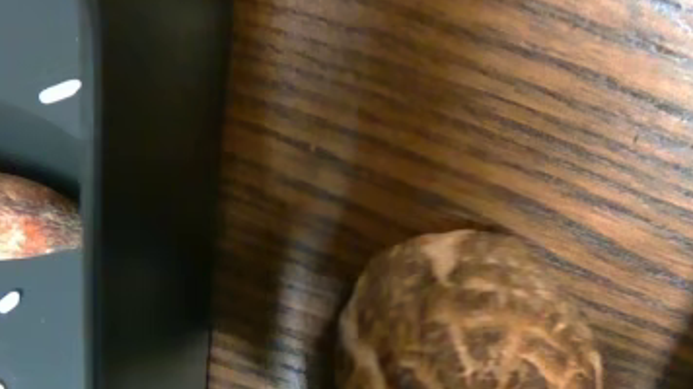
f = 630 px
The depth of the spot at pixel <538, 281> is 86 millimeters.
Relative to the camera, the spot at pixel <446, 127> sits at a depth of 87 millimeters.
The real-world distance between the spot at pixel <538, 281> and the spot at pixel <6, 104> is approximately 81 millimeters.
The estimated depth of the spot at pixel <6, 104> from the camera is 100 millimeters.
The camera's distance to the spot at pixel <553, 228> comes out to 87 millimeters.
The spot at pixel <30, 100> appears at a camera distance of 99 millimeters.
